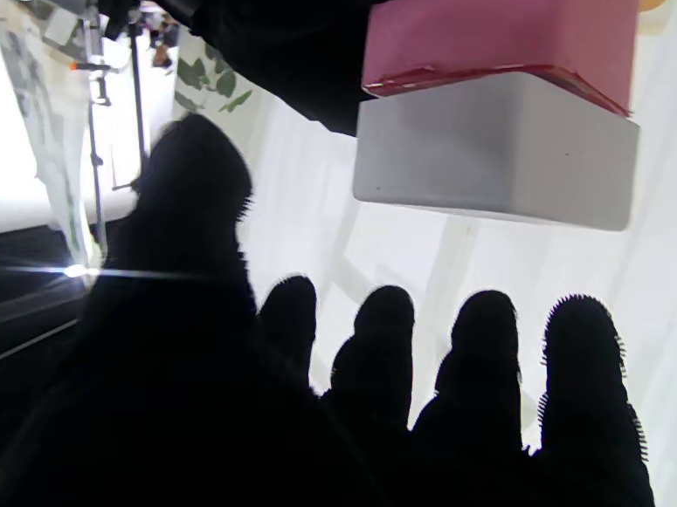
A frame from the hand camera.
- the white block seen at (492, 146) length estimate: 7.3 cm
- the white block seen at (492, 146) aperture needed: 3.1 cm
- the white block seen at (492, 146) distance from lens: 10.5 cm
